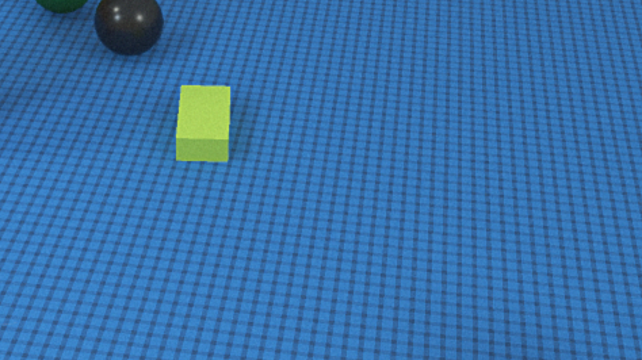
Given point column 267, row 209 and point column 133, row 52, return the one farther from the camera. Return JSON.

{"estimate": "point column 133, row 52"}

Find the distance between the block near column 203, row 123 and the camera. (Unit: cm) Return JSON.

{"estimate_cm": 84.5}

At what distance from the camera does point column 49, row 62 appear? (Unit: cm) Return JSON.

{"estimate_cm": 93.5}

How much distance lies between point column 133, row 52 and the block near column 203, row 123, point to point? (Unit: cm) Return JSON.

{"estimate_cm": 12.5}

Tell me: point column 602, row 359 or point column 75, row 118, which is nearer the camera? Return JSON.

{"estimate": "point column 602, row 359"}

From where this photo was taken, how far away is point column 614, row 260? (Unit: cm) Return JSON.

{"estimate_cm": 78.4}

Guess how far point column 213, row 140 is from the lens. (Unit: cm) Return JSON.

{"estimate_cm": 83.1}

